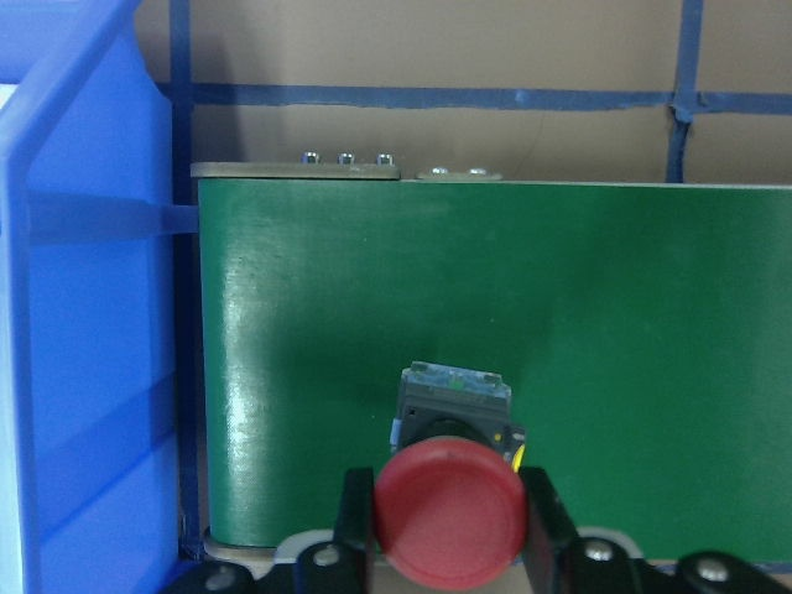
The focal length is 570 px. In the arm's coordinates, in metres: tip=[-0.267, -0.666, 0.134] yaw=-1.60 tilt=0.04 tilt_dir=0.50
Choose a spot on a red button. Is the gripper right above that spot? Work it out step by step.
Red button: pixel (449, 498)
Going straight down, the gripper lands at: (443, 504)
Gap right in the image ~ 0.001 m
Gap up in the image ~ 0.011 m
Image right, in the arm's axes = (cos(yaw), sin(yaw)) = (cos(-1.60), sin(-1.60)) = (-0.029, -1.000)
Image up, in the arm's axes = (-sin(yaw), cos(yaw)) = (1.000, -0.029)
Move = gap right * image right + gap up * image up = 0.001 * (-0.029, -1.000) + 0.011 * (1.000, -0.029) = (0.011, -0.001) m
Target = tip + move = (-0.267, -0.666) + (0.011, -0.001) = (-0.256, -0.667) m
Distance to move = sqrt(0.011**2 + (-0.001)**2) = 0.011 m
Lined up (within 0.02 m)? 0.011 < 0.02, so yes
